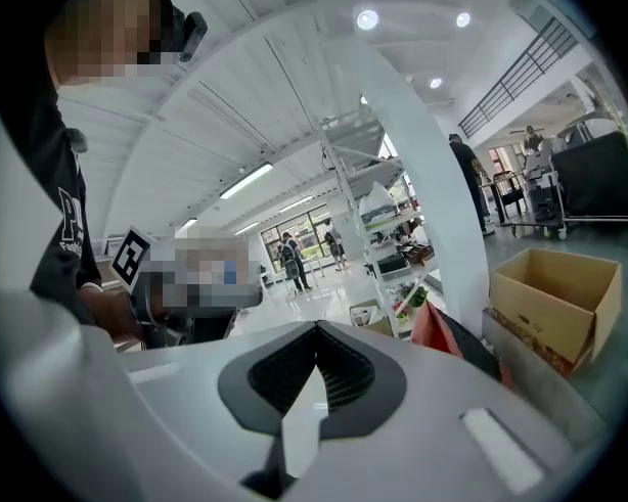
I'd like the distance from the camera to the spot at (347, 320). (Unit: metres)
About 1.954 m.
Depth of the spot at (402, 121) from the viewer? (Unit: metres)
About 0.658 m.
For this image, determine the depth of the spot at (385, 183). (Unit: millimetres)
About 1521 mm.
